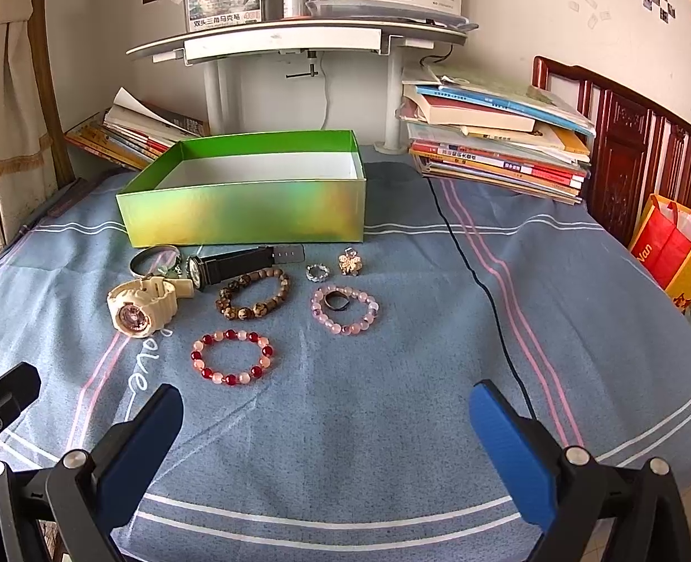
3D dist the spot at pixel (239, 285) to the spot at pixel (490, 252): 26.9 cm
nearer the camera, the spot at pixel (475, 59) or the spot at pixel (298, 547): The spot at pixel (298, 547)
nearer of the spot at pixel (524, 493) and the spot at pixel (325, 20): The spot at pixel (524, 493)
lens-to-spot at pixel (490, 252) distance: 36.1 cm
the spot at pixel (45, 406)/the spot at pixel (239, 285) farther from lens: The spot at pixel (239, 285)
direct distance the spot at pixel (524, 493)–the spot at pixel (325, 20): 45.2 cm
